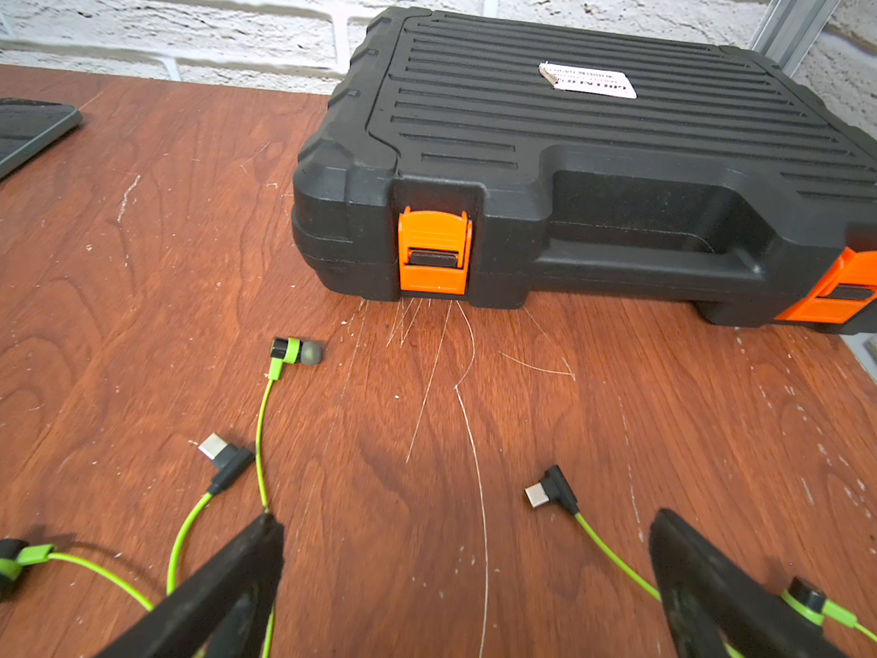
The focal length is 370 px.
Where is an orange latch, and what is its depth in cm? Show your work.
Pixel: (432, 234)
Opposite edges: (429, 292), (436, 211)
Size in the image = √((436 − 429)² + (292 − 211)²) = 81 px
Real size ≈ 4.1 cm
Distance from the camera = focal length × real size ÷ size in the image = 370 × 4.1 ÷ 81 = 18.7 cm
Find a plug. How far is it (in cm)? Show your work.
Pixel: (231, 458)
Opposite edges: (200, 444), (236, 478)
Size in the image = √((236 − 200)² + (478 − 444)²) = 50 px
Real size ≈ 2.1 cm
Distance from the camera = focal length × real size ÷ size in the image = 370 × 2.1 ÷ 50 = 15.5 cm
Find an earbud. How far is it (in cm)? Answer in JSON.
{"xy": [290, 350], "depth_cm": 18.1}
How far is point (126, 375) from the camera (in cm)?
17.9
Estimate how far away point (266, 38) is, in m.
0.347
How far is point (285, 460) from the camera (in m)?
0.161
